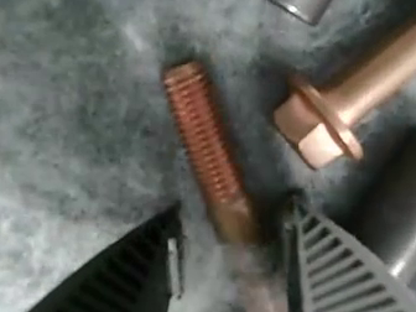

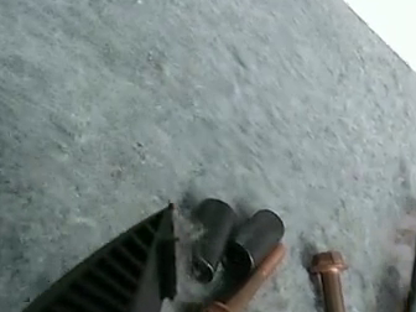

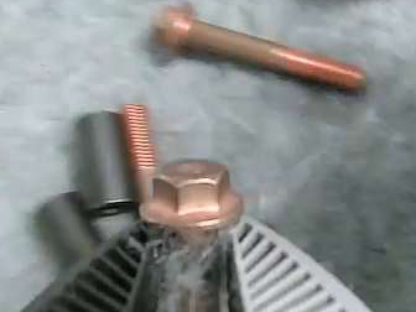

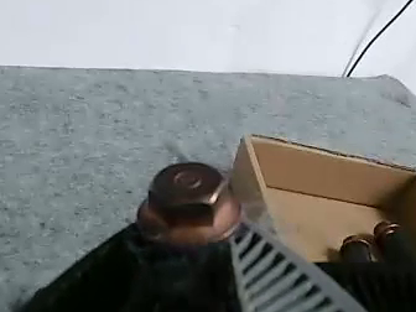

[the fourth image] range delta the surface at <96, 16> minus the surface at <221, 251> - 383 millimetres.
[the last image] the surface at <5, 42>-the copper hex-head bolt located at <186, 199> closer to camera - The copper hex-head bolt located at <186, 199>.
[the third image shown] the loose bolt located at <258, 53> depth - 191 millimetres.
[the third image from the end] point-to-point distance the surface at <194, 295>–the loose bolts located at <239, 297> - 19 millimetres.
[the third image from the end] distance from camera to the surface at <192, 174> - 259 millimetres.
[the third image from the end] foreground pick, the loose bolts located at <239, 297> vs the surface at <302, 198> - The loose bolts located at <239, 297>.
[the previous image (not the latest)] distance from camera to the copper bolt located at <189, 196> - 109 millimetres.
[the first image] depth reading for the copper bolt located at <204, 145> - 113 millimetres.
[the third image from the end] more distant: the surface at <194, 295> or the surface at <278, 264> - The surface at <278, 264>.
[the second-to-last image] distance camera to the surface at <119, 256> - 113 millimetres.
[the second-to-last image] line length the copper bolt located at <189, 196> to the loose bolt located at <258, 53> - 95 millimetres.
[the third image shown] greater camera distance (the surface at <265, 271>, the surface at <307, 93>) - The surface at <307, 93>.
